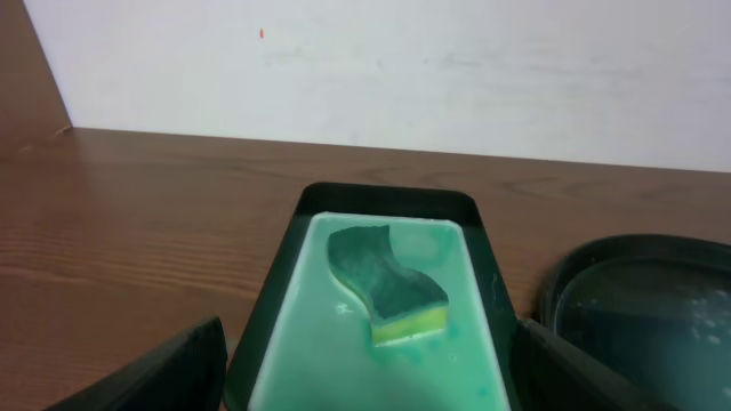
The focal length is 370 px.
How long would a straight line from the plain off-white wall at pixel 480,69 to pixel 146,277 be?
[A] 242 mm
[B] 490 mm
[B]
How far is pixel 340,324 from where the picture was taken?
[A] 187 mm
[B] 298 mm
[B]
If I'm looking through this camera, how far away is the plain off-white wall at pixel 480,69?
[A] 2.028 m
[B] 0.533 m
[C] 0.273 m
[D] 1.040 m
[B]
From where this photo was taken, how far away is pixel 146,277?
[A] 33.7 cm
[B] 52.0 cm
[A]
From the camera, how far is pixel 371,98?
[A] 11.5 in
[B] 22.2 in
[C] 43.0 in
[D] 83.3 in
[B]
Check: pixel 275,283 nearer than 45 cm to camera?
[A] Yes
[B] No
[A]
